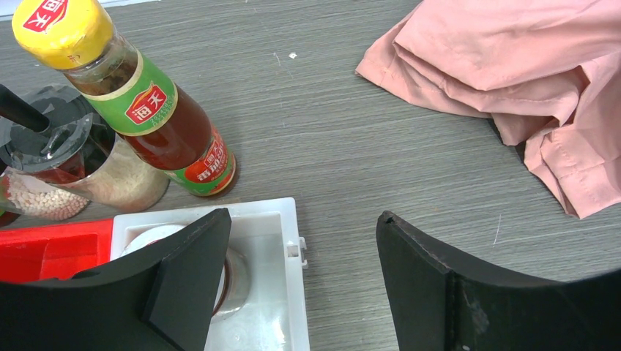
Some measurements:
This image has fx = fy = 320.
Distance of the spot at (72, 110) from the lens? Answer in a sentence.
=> I'd say 0.200 m.
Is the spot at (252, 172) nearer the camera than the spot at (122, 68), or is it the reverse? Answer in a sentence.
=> The spot at (122, 68) sits closer.
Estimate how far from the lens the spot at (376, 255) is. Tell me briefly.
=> Looks like 0.269 m.
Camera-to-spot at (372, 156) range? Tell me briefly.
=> Somewhere near 0.297 m.
